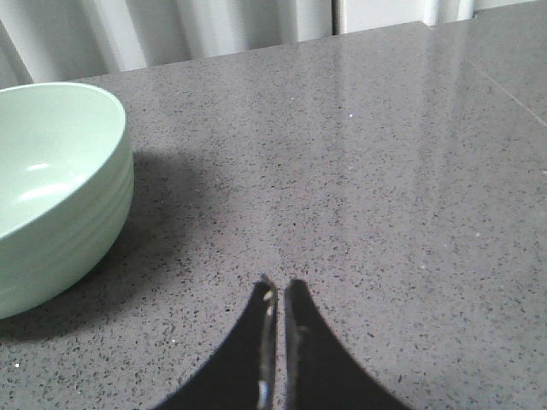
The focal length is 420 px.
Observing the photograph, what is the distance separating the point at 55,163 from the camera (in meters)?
0.359

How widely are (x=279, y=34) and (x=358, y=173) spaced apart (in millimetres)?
332

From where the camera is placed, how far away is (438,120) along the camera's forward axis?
0.403 meters

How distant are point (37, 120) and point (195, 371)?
0.243 meters

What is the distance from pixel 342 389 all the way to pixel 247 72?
51.1 centimetres

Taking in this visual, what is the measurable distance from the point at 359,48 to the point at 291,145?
0.230 m

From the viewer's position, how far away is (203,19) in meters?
0.573

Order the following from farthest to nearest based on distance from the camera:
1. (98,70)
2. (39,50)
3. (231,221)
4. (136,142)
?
(98,70) → (39,50) → (136,142) → (231,221)

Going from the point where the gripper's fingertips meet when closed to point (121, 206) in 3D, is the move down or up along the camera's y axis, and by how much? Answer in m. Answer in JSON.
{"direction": "up", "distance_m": 0.025}

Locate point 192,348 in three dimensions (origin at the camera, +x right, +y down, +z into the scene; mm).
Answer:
(-50, 91, 252)

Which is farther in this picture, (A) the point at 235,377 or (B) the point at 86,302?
(B) the point at 86,302

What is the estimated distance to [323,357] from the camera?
77 millimetres

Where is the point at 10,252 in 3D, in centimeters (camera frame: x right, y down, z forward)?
(-13.1, 2.8, 20.8)

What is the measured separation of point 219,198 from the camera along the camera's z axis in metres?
0.355

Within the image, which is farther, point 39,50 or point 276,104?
point 39,50

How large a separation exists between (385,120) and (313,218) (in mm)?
152

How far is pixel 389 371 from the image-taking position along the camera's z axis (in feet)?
0.748

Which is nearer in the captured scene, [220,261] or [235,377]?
[235,377]

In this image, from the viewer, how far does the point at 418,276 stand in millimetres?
272

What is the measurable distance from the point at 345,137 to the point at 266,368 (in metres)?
0.345

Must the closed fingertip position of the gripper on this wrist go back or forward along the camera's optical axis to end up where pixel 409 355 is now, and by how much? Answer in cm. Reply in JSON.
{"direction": "forward", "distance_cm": 11.6}

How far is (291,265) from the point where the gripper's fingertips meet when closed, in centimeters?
17.5

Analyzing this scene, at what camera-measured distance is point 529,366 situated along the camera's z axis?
22.1cm

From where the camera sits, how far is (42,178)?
35.9cm

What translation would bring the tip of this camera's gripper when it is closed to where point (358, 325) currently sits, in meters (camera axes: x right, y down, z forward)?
(0.048, 0.046, 0.133)

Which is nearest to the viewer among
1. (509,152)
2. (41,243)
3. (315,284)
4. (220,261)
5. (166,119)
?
(41,243)

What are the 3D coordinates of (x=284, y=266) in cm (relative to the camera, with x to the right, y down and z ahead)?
(0.5, 4.9, 29.1)
